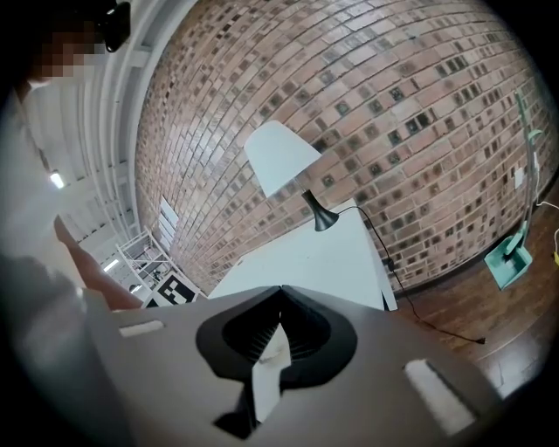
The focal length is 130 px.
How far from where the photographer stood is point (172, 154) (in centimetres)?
72.6

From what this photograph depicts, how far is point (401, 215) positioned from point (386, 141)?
287mm

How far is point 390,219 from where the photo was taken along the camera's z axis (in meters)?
0.442

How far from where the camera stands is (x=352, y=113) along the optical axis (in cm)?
33.2

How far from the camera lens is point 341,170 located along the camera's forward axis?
441 millimetres

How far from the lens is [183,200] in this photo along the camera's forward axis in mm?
902

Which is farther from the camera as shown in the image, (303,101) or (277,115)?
(277,115)

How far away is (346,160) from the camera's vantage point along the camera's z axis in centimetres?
41.8

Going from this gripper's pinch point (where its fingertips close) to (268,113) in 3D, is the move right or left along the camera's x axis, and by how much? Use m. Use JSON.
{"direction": "left", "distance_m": 0.036}

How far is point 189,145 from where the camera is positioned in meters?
0.635

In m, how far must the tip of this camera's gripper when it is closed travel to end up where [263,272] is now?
0.387

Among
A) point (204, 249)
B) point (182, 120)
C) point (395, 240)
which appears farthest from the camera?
point (204, 249)

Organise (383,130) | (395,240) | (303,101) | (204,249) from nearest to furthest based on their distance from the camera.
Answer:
(383,130)
(303,101)
(395,240)
(204,249)

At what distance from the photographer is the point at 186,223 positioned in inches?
41.15

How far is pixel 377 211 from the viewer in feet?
1.484

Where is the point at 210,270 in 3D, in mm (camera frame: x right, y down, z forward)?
(-763, 536, 1320)

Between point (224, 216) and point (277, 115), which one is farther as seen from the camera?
point (224, 216)

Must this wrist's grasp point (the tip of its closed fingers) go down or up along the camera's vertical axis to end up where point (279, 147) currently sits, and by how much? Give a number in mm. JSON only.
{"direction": "up", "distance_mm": 245}

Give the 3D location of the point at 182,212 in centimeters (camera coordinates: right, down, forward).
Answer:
(-85.0, -8.2, 99.5)

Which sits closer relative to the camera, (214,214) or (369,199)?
(369,199)

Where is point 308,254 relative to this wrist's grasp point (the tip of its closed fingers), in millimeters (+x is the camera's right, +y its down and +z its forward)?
(90, 40, 260)

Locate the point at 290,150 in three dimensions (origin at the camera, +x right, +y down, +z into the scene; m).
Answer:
(0.027, -0.180, 0.307)

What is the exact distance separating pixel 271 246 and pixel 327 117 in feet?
1.990

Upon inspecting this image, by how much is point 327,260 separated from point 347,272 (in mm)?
69

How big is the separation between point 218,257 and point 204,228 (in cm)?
31.0

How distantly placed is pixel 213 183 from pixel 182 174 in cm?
33.0

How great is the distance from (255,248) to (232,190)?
15.12 inches
